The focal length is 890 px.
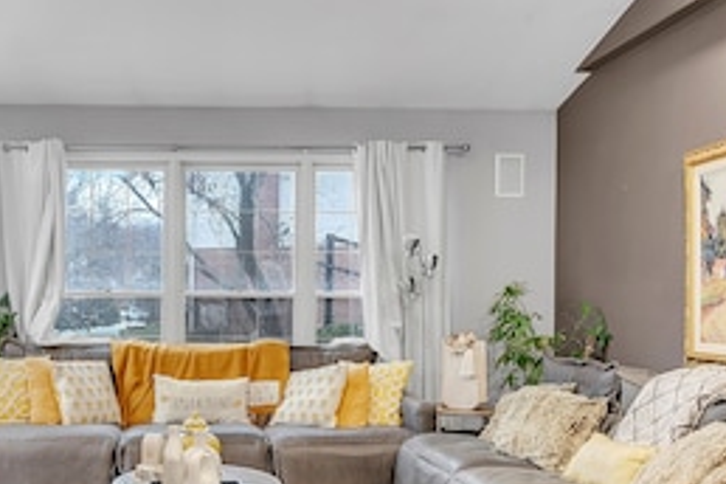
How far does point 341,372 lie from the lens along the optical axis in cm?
524

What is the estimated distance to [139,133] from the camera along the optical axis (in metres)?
5.74

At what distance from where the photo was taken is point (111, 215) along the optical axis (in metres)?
5.75

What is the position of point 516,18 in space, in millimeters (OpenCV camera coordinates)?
(789, -1204, 5136)

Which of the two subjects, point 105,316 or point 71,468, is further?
point 105,316

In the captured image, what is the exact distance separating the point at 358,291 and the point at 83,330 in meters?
1.85

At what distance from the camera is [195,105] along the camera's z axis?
581cm

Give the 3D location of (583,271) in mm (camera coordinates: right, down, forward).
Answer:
(1307, 196, 5754)

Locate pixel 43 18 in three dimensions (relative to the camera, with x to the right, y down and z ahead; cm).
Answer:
(-176, -122, 474)

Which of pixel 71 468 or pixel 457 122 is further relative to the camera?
pixel 457 122

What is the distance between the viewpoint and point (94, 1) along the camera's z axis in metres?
4.64

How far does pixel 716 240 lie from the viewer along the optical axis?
430 centimetres

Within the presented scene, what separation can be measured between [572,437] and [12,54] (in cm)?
369

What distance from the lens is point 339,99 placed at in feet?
19.3

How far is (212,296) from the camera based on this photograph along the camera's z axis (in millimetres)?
5838

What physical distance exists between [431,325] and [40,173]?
270 centimetres

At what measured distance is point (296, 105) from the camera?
592cm

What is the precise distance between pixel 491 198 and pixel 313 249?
48.2 inches

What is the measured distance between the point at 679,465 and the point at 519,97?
11.0 feet

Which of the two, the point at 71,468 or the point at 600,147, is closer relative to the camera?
the point at 71,468

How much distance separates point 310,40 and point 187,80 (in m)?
0.86
